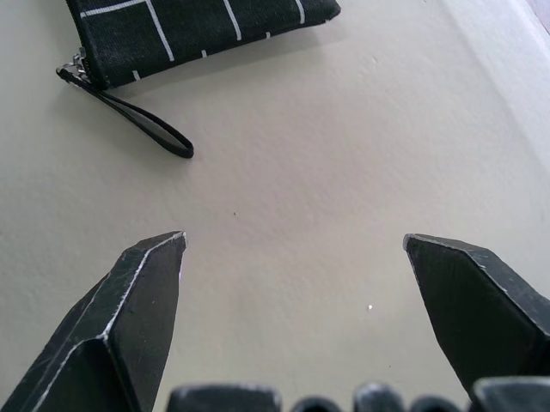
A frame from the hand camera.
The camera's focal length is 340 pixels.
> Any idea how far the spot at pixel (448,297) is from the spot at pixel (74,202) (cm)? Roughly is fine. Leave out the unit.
15
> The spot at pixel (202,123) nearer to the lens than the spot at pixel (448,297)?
No
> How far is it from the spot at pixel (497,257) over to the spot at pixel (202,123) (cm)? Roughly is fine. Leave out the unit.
14
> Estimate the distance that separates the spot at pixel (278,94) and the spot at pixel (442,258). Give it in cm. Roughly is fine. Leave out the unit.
13
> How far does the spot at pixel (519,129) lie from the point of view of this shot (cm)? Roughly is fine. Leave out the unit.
20
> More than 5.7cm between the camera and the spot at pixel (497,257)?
Yes
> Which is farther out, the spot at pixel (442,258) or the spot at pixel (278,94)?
spot at pixel (278,94)
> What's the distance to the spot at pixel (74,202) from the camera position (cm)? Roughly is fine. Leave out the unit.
15
